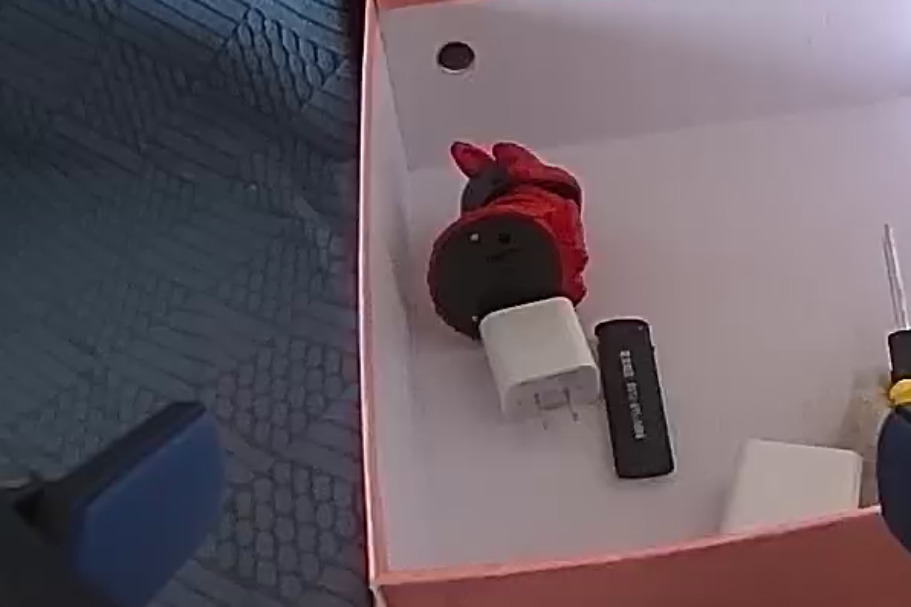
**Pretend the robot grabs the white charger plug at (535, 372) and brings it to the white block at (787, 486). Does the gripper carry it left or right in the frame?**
Right

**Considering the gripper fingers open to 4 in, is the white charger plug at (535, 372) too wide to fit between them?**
No

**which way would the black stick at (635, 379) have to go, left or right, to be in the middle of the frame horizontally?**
Left

